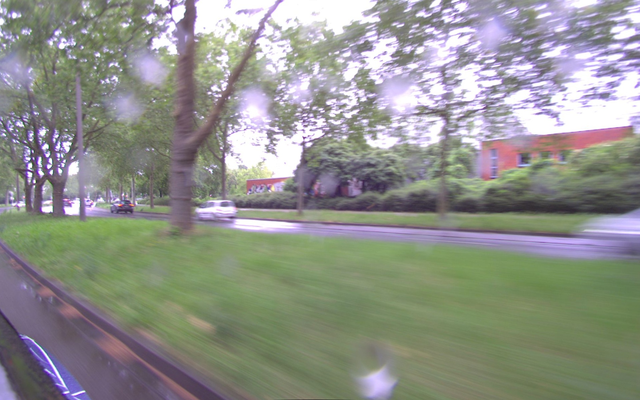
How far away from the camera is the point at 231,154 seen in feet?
120

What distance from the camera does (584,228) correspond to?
12348 millimetres

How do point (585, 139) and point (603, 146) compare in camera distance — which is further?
point (585, 139)

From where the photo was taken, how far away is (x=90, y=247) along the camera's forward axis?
7019 mm

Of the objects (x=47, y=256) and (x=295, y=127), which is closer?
(x=47, y=256)

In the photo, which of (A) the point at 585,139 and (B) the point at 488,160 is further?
(B) the point at 488,160

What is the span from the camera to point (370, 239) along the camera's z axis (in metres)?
6.92

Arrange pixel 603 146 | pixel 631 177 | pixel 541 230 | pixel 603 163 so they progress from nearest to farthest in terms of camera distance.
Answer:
1. pixel 541 230
2. pixel 631 177
3. pixel 603 163
4. pixel 603 146

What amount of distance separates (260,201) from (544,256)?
34570 mm

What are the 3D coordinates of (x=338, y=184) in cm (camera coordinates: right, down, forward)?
(255, -154, 3666)

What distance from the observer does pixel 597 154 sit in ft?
69.2

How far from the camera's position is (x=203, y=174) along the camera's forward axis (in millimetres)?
65524

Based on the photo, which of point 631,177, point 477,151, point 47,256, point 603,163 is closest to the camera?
point 47,256

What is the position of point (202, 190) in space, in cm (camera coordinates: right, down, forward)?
(-2061, -147, 6101)

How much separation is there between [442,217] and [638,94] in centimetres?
963

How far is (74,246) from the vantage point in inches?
286

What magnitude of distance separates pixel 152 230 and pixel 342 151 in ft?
84.1

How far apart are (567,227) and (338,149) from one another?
22098mm

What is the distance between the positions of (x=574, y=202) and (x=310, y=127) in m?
17.7

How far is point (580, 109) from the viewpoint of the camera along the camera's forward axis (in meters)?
16.6

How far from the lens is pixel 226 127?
30.8 meters

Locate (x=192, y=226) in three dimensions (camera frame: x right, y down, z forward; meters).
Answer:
(-3.31, 0.73, 9.00)

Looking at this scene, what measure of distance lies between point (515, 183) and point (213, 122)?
2000 cm
